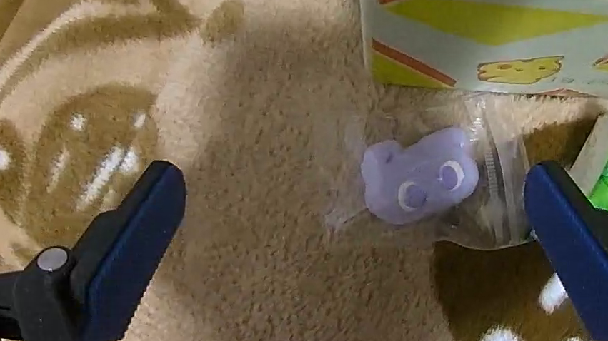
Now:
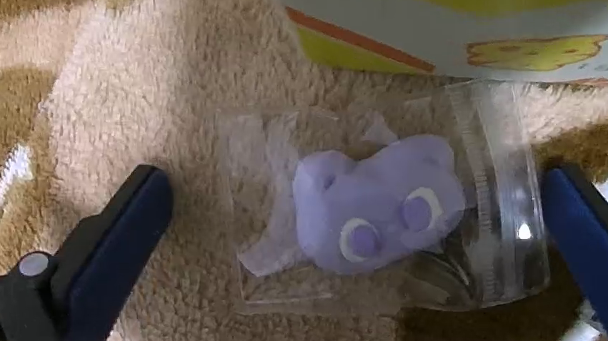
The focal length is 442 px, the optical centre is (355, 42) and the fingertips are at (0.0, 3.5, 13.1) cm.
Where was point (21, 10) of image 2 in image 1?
[114, 38]
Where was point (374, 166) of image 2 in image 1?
[418, 148]
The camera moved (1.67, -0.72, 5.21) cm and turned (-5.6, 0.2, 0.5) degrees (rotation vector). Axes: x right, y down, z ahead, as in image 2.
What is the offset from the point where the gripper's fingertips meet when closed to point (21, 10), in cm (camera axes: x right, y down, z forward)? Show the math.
Same point in image 1: (114, 38)
Lens distortion: too large to triangulate
Depth ≈ 14.0 cm
Right of the camera ≈ -13.5 cm
Down from the camera ≈ -1.3 cm
From the fingertips = (right, down, depth) − fingertips = (-13.5, -1.3, 14.0) − (0.0, 3.5, 13.1) = (-13.5, -4.8, 0.9) cm
Between the fingers? no
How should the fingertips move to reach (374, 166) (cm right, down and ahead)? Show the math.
Same point in image 1: (418, 148)
Lens distortion: small
Corrected for the turn = (418, 148) rotated by (5.6, -0.2, -0.5) degrees = (416, 103)
Disparity in y = 103 − 166 = -63 px
Pixels from centre = 103 − 42 = 61 px
Depth = (focal length × move down − pixels from centre × move ahead) / disparity = (442 × (-0.72) − 61 × 5.21) / (-63) = (-318.24 − 317.81) / (-63) = -636.05 / (-63) = 10.1 cm
Right of the camera = (x − centre x) × depth / focal length = (374 − 355) × 10.1 / 442 = 0.4 cm
Down from the camera = (y − centre y) × depth / focal length = (166 − 42) × 10.1 / 442 = 2.8 cm
From the fingertips = (right, down, depth) − fingertips = (0.4, 2.8, 10.1) − (0.0, 3.5, 13.1) = (0.4, -0.7, -3.0) cm
Between the fingers? maybe
